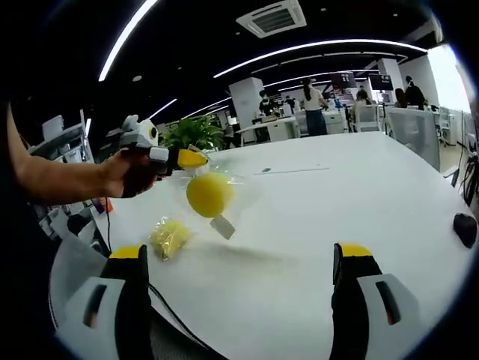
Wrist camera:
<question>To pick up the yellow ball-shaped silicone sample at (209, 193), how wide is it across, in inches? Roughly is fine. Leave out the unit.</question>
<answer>3</answer>
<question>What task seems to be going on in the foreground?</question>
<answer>Someone is using a hand-held gripper to pick up or move a bagged yellow item over a table.</answer>
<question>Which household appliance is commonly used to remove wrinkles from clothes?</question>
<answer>An iron</answer>
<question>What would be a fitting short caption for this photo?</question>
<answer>Handling bagged samples in an office</answer>
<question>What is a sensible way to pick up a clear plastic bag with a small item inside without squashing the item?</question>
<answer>Pinch the bag's edge gently</answer>
